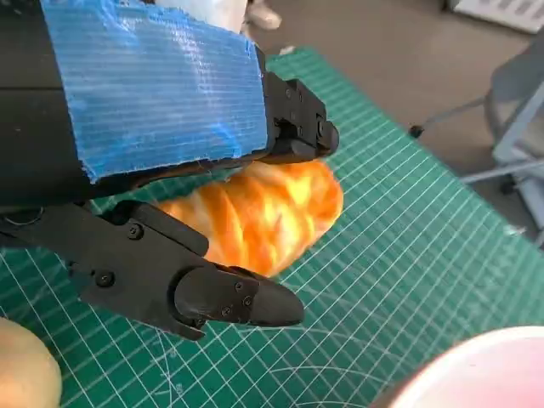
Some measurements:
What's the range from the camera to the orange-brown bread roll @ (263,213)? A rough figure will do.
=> The estimated depth of the orange-brown bread roll @ (263,213) from the camera is 15 centimeters.
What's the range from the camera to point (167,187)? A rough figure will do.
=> The estimated depth of point (167,187) from the camera is 21 centimeters.
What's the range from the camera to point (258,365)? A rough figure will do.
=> The estimated depth of point (258,365) from the camera is 17 centimeters.
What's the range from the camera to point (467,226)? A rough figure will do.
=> The estimated depth of point (467,226) from the camera is 26 centimeters.
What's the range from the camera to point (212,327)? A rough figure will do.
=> The estimated depth of point (212,327) from the camera is 17 centimeters.
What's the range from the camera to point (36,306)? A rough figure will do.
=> The estimated depth of point (36,306) from the camera is 15 centimeters.
